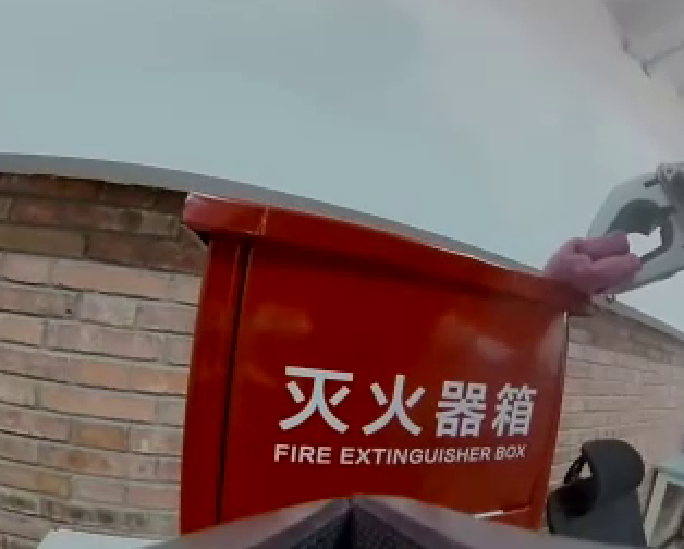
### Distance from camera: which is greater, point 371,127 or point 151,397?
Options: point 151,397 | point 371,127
point 371,127

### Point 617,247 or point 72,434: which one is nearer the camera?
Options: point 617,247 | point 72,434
point 617,247

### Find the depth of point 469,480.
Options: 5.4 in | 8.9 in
8.9 in

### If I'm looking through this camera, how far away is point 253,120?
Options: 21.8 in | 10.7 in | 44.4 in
21.8 in

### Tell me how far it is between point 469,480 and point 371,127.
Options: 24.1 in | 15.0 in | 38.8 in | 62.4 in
24.1 in

